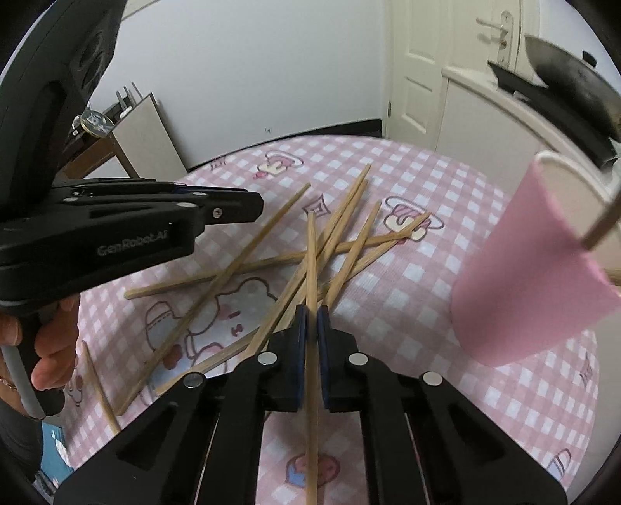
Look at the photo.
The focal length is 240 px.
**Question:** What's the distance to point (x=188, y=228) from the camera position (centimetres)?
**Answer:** 7.8 cm

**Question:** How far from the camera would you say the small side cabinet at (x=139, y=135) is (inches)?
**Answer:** 30.1 in

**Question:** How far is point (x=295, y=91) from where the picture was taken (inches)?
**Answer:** 47.3 in

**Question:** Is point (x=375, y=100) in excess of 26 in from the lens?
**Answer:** yes

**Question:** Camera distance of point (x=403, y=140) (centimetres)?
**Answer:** 133.3 cm

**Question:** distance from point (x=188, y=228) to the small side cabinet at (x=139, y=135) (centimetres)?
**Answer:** 110.9 cm

